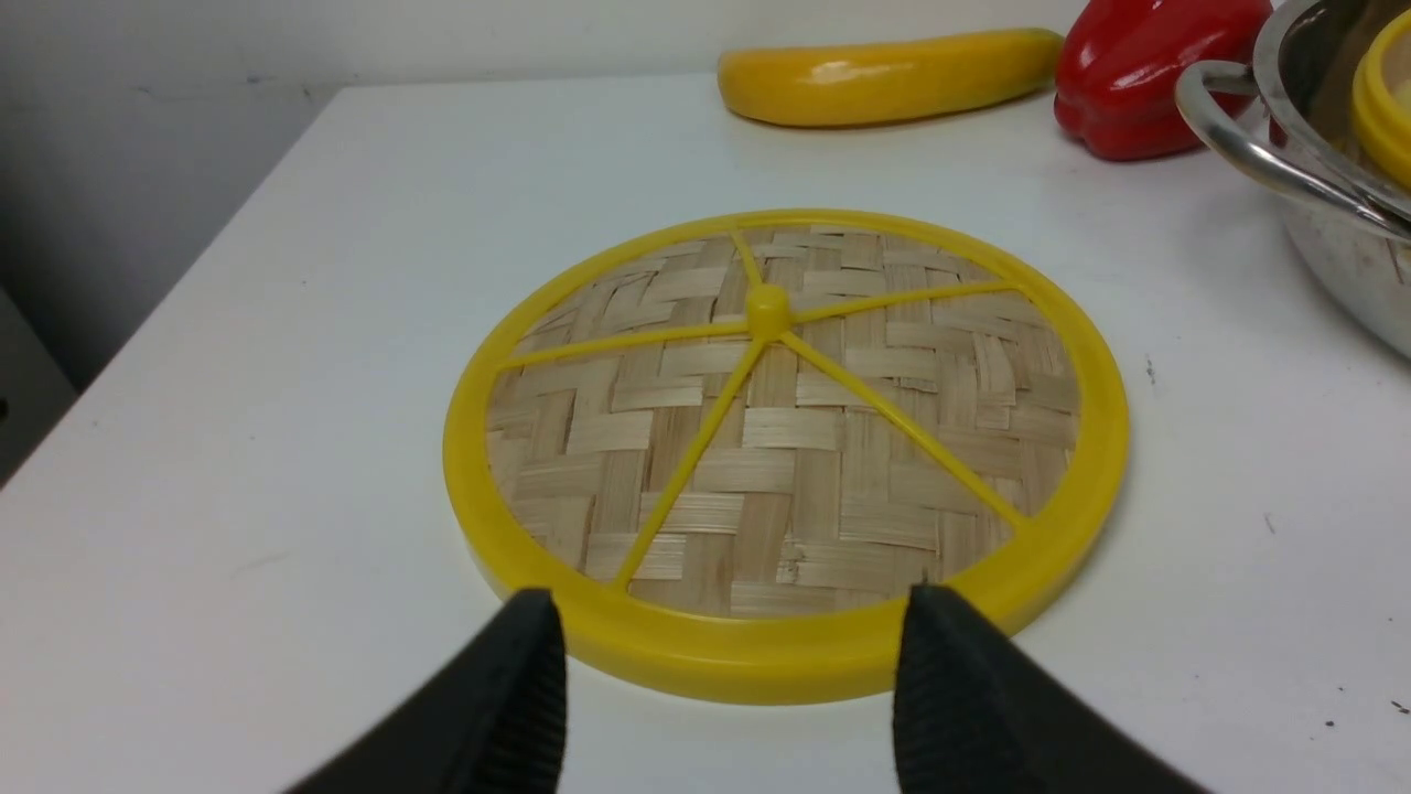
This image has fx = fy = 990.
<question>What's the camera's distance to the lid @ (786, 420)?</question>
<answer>30 centimetres</answer>
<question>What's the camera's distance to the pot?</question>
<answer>29 centimetres</answer>
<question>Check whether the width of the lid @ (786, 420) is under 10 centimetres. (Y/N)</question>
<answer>N</answer>
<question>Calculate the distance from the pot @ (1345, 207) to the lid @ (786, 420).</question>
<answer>17 centimetres</answer>
